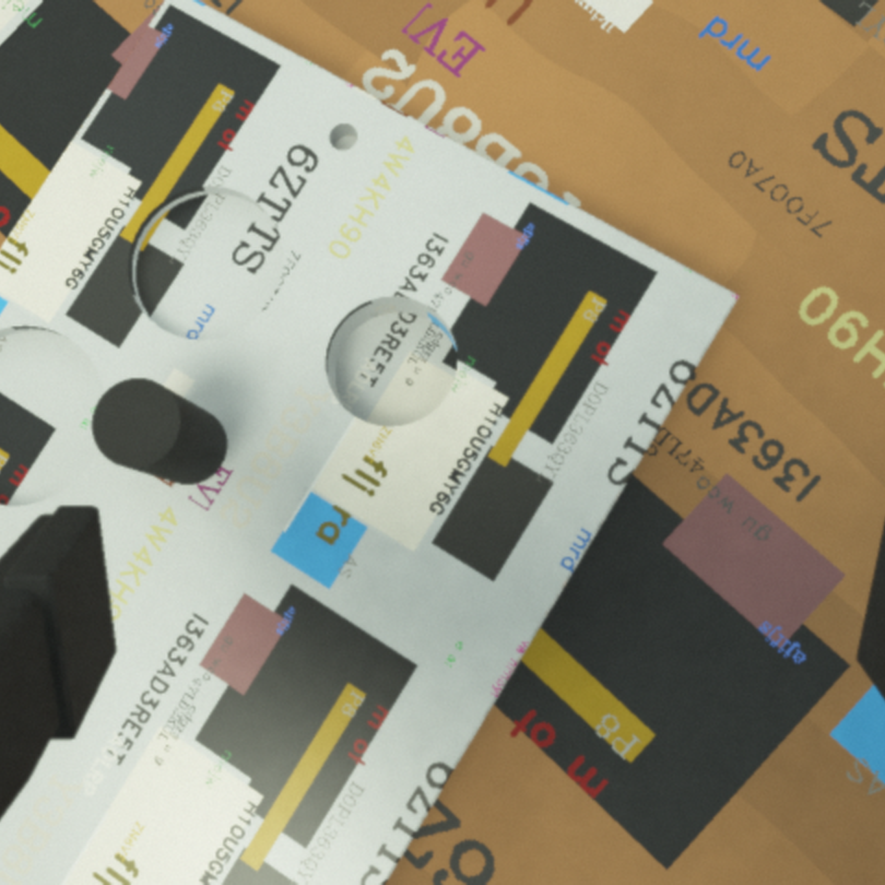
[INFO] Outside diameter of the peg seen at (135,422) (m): 0.016
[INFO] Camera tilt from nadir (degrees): 9
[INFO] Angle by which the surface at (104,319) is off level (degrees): 0
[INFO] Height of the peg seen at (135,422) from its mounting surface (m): 0.030
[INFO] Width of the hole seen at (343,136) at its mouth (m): 0.006
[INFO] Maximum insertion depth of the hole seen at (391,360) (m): 0.012
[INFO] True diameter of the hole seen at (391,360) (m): 0.026
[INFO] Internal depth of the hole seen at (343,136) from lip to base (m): 0.006
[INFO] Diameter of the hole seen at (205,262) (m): 0.033
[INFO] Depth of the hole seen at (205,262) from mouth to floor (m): 0.004
